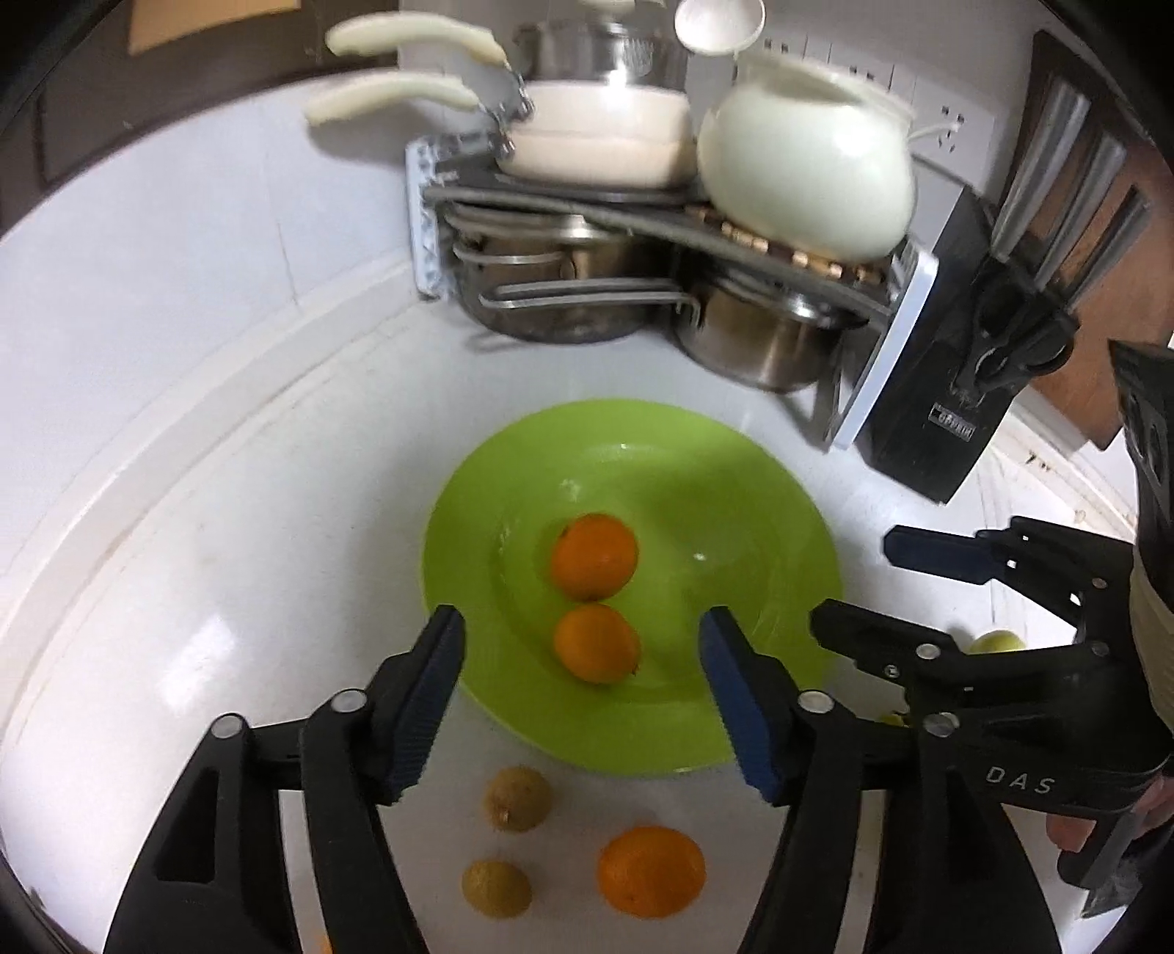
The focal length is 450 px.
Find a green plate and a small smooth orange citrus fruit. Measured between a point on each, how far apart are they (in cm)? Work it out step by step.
Green plate: at (723, 525), depth ≈ 25.0 cm
Small smooth orange citrus fruit: at (593, 561), depth ≈ 19.6 cm
Offset in the image plane ≈ 7.7 cm
Depth offset = 25.0 - 19.6 = 5.4 cm
Straight-line distance = √(offset in the image plane² + depth offset²) = √(7.7² + 5.4²) = 9.4 cm
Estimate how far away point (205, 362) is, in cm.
24.2
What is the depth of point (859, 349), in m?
0.38
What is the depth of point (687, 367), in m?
0.36
